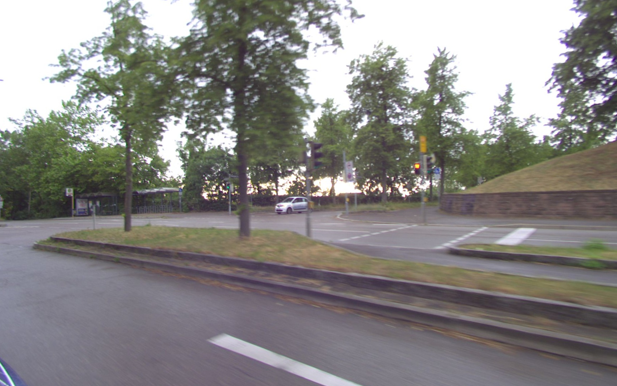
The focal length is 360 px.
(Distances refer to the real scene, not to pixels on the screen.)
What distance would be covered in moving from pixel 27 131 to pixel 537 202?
56.5m

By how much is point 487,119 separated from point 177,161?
115 ft

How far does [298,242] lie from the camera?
965 cm

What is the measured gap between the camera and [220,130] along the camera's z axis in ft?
34.2

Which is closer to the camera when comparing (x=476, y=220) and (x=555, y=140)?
(x=476, y=220)

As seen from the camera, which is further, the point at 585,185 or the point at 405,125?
the point at 405,125

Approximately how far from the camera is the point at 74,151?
43.2 meters

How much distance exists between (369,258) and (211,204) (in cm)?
3403

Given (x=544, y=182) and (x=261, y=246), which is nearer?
(x=261, y=246)

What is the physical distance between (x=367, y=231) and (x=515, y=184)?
955cm

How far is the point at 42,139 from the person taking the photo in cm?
4429

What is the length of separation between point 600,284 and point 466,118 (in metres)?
30.9

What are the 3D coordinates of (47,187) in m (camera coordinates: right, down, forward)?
(-36.54, -0.77, 48.09)

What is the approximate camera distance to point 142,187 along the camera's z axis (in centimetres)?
4366

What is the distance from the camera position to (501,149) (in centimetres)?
3856

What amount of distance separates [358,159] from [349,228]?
12743mm

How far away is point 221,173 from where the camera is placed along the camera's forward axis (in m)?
38.8

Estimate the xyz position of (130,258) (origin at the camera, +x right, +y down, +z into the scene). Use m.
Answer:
(-4.58, 1.63, 8.92)

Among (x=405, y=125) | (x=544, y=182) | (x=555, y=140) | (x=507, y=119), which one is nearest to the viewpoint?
(x=544, y=182)

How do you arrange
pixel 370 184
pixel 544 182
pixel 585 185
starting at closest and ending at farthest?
pixel 585 185 < pixel 544 182 < pixel 370 184

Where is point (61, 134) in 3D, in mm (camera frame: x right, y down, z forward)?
(-31992, -7364, 44669)

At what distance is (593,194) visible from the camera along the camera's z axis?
51.7 ft

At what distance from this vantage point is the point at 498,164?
121ft
